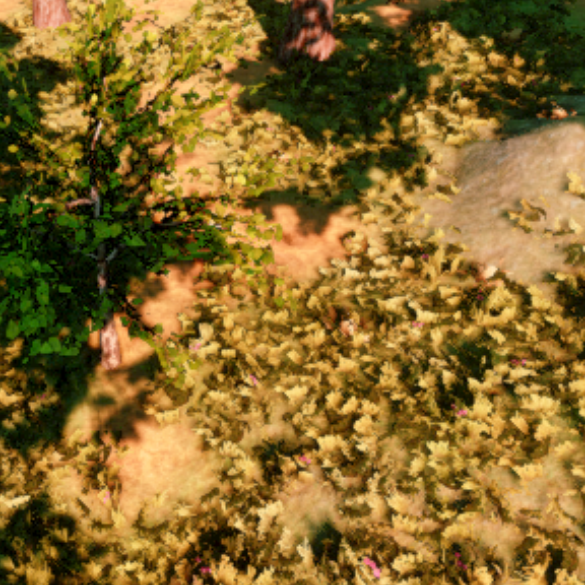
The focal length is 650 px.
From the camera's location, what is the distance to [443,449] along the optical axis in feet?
24.7

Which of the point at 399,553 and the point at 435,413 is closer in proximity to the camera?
the point at 399,553

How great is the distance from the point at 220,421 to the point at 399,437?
2.15 m

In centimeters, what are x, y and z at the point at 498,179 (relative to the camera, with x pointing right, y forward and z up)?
(303, 1050, 177)

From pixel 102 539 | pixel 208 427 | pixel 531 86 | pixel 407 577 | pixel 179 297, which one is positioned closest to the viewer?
pixel 407 577

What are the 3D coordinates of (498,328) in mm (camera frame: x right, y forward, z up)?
(2563, 9115, -407)

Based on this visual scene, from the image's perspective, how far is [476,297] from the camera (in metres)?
9.35

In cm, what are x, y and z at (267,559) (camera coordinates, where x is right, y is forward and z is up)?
(-35, 742, -287)

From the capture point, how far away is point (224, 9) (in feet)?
48.2

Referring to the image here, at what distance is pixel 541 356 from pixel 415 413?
191cm

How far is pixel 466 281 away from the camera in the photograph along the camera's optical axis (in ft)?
32.2

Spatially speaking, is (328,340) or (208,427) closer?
(208,427)

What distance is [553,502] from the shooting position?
6984 mm

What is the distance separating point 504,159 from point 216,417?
5.98 metres

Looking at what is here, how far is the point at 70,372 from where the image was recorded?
8.77 metres

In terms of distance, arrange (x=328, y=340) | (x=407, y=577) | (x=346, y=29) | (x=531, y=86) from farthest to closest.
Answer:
(x=346, y=29), (x=531, y=86), (x=328, y=340), (x=407, y=577)

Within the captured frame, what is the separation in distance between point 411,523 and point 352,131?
23.2ft

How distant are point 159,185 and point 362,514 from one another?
4221 millimetres

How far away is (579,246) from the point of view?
371 inches

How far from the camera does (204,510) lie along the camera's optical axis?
791 centimetres

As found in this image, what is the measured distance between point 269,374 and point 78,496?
281cm

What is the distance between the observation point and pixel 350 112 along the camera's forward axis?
12.3 meters

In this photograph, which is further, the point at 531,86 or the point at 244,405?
the point at 531,86
